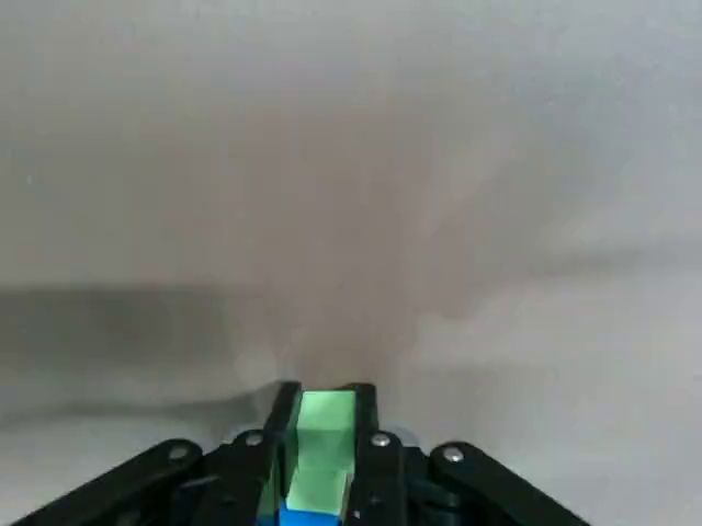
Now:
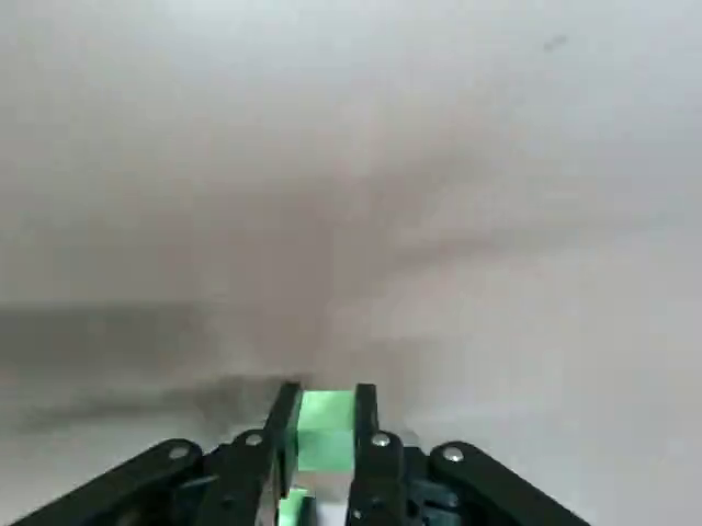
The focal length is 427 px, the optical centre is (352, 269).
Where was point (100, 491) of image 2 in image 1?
on the gripper
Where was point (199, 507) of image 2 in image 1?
on the gripper
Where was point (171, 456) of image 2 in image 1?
on the gripper
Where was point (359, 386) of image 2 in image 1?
on the gripper
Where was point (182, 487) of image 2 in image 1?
on the gripper
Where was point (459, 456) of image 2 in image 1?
on the gripper
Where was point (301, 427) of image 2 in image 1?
moved
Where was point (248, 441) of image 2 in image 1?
on the gripper
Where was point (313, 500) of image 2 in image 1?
hidden
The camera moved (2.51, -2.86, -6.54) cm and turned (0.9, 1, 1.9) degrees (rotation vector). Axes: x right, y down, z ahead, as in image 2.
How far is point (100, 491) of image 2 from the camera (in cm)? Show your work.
Match in image 1: it moves with the camera, so can't triangulate
Depth by eye ~ 8.9 cm
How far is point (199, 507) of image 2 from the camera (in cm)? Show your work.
Match in image 1: it moves with the camera, so can't triangulate
Depth by eye ~ 7.7 cm
